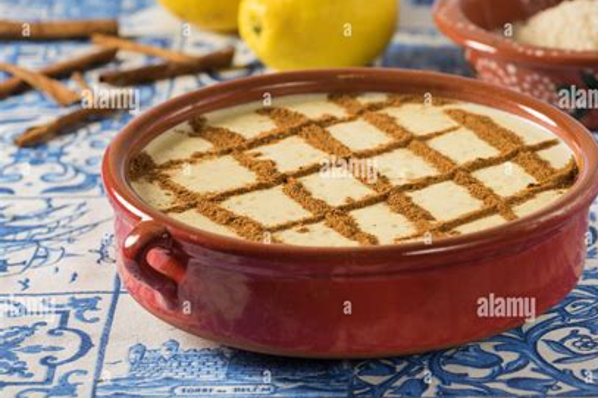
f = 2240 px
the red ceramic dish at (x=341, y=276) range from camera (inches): 33.2
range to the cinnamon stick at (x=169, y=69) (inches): 46.1
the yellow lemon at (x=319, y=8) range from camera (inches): 44.4
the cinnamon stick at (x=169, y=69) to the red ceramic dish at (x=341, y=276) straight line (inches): 13.9
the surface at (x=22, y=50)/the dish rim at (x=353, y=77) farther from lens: surface at (x=22, y=50)
